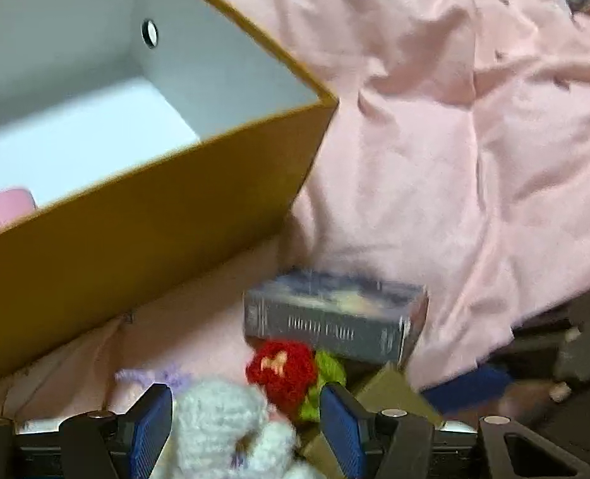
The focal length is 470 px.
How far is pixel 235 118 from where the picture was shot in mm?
305

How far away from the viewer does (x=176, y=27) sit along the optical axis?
31.0cm

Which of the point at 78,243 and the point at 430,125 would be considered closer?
the point at 78,243

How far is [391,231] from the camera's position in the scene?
27.8 centimetres

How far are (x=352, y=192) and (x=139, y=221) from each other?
144 millimetres

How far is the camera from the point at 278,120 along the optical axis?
21.1 centimetres

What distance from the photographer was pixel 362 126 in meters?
0.325

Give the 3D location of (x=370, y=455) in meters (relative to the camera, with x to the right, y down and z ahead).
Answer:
(0.017, 0.047, 0.095)

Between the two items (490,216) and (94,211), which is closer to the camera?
(94,211)

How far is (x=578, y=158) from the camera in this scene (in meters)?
0.266

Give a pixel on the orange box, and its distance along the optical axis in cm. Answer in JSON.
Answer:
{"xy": [56, 276], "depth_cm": 18.0}

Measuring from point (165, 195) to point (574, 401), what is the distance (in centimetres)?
17.5

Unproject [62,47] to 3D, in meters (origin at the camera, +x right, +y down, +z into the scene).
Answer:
(-0.177, -0.156, 0.317)

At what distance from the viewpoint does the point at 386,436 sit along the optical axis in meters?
0.098

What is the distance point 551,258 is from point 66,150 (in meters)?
0.327

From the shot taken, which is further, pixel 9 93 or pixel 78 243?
pixel 9 93

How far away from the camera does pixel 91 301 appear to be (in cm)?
21.6
